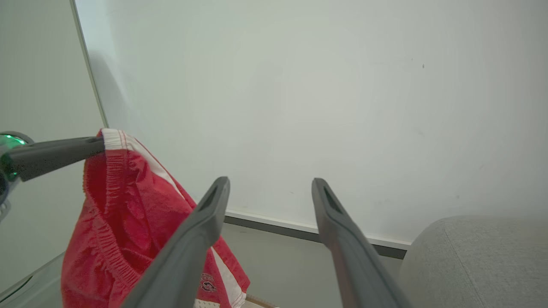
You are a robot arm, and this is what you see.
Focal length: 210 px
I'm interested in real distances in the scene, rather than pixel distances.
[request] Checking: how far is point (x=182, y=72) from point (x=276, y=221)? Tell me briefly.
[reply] Between point (x=182, y=72) and point (x=276, y=221), the distance is 25.0 inches.
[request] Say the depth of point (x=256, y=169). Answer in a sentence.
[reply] In this image, the depth of point (x=256, y=169) is roughly 30.0 inches.
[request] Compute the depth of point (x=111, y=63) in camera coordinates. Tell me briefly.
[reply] The picture puts point (x=111, y=63) at a depth of 31.6 inches.
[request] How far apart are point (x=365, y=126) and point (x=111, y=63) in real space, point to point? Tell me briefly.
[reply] Between point (x=365, y=126) and point (x=111, y=63), the distance is 38.1 inches.
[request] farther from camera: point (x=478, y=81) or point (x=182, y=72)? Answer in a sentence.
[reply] Of point (x=478, y=81) and point (x=182, y=72), the one sitting further away is point (x=182, y=72).
